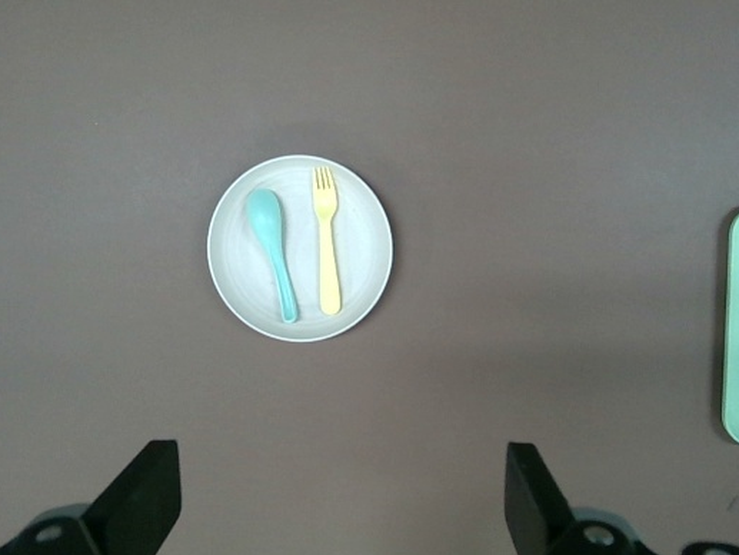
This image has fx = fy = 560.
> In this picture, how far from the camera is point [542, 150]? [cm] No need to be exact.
59 cm
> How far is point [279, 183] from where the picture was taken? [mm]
607 mm
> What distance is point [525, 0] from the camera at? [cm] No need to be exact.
58 cm
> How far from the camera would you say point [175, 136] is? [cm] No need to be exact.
61 cm
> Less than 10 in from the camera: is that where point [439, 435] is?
No
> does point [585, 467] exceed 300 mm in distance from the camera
Yes
